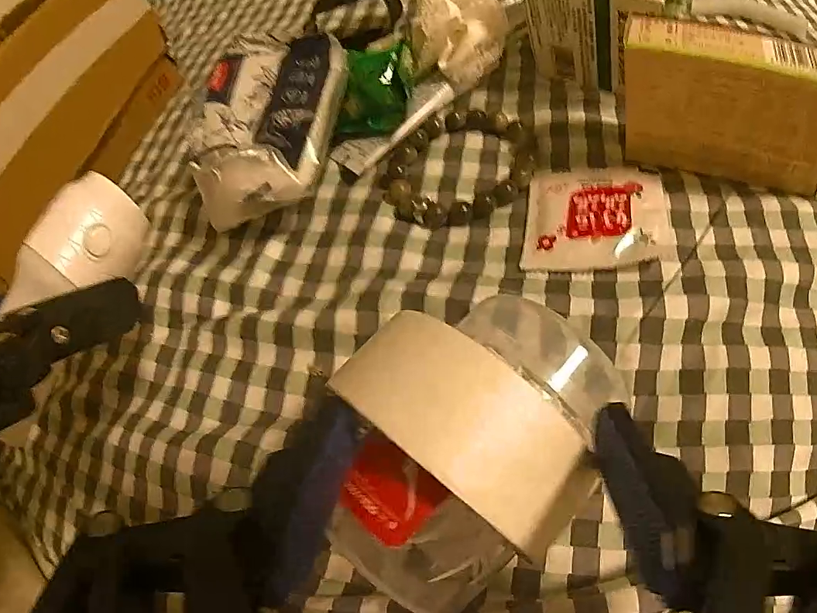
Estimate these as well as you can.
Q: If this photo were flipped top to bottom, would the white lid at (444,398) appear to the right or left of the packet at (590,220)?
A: left
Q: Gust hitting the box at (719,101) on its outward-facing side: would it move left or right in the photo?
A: left
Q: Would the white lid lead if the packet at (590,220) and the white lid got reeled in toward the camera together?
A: yes
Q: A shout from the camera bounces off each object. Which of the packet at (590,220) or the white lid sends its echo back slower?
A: the packet
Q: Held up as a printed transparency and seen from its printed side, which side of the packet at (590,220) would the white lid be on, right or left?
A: left
